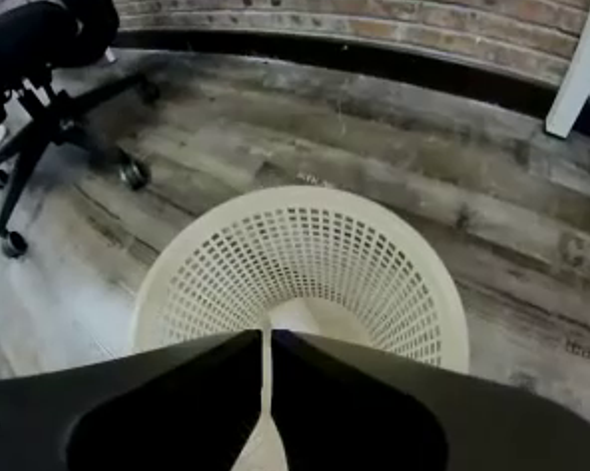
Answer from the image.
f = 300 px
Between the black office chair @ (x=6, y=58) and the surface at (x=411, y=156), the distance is 87.5 cm.
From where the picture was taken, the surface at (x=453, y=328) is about 21.5 cm away.
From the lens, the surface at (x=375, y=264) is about 31.1 cm away.
